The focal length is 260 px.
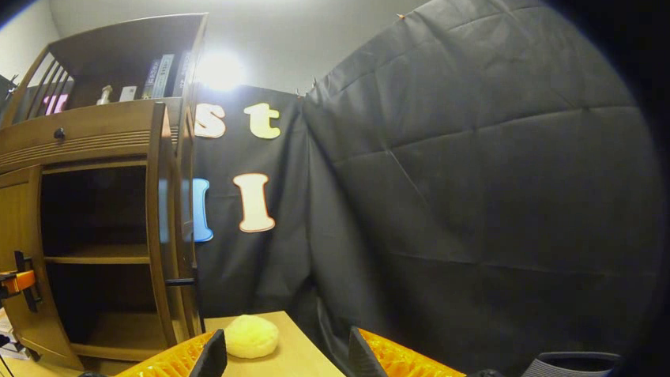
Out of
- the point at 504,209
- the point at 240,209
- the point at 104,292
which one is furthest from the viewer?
the point at 240,209

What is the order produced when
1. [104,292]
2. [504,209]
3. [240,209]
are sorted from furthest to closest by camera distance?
[240,209] → [104,292] → [504,209]

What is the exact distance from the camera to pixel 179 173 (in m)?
0.44

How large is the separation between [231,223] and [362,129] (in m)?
0.79

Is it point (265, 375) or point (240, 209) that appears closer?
point (265, 375)

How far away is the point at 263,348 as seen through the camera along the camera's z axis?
0.56 m

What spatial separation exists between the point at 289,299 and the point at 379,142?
39.18 inches

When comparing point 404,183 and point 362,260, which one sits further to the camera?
point 362,260

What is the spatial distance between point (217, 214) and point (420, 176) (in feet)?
3.07

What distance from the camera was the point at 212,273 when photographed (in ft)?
3.45

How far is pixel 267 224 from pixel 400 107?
89.8 cm

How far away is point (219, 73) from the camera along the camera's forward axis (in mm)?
1363

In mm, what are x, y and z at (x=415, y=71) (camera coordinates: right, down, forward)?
(269, -421, 697)

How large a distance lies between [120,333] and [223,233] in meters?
0.77

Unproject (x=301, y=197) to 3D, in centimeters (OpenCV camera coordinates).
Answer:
(-18.2, 5.3, 137.4)

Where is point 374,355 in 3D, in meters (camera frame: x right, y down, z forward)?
(0.024, 0.088, 0.097)

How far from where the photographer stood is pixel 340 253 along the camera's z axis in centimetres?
106.2

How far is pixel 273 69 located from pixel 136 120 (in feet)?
4.65

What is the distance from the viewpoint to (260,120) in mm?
1422

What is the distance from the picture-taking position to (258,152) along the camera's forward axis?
134.9cm

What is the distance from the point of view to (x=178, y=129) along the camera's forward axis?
1.468 feet

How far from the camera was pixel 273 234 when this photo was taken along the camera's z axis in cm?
128.8

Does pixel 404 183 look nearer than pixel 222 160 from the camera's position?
Yes
